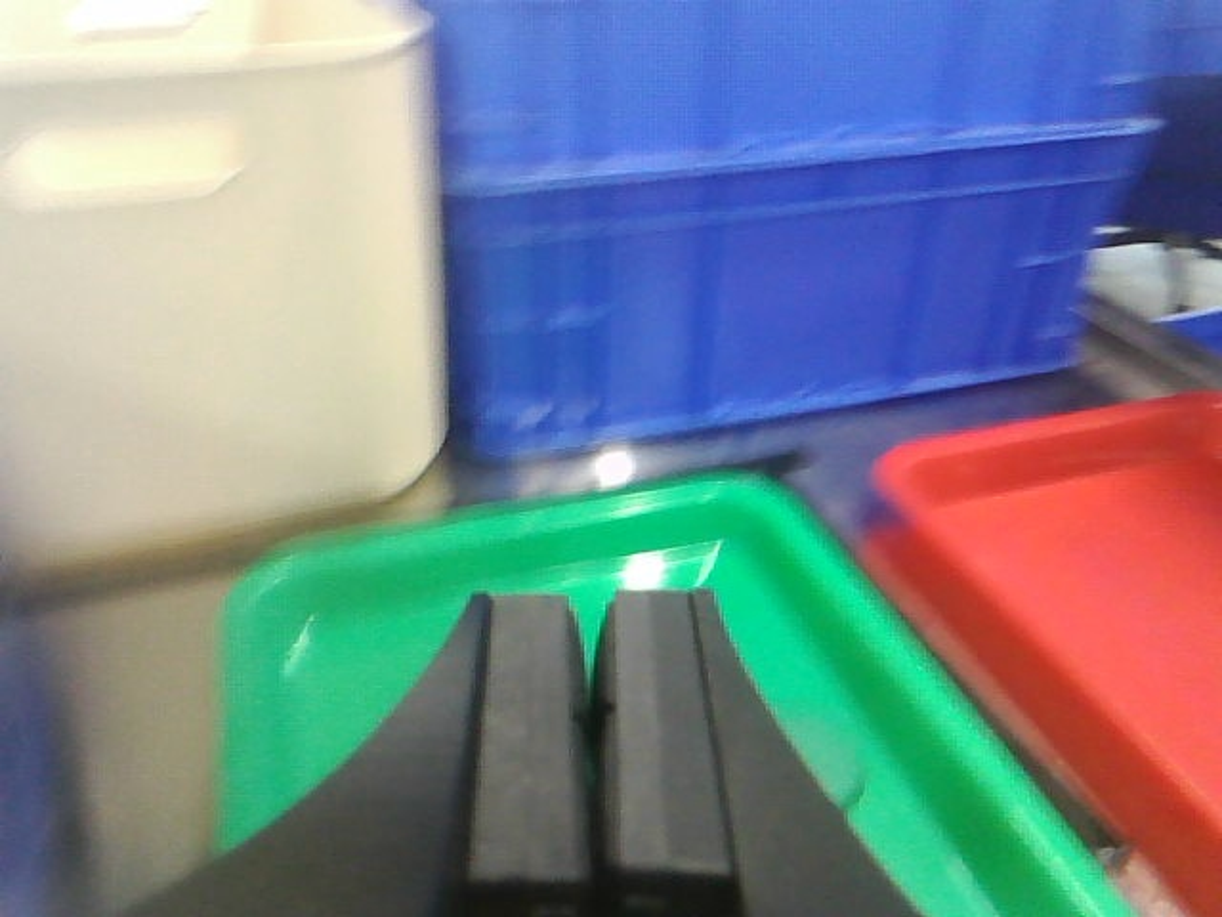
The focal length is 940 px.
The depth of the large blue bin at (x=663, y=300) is 51.0 centimetres.
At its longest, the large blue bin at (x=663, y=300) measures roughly 38.6 centimetres.
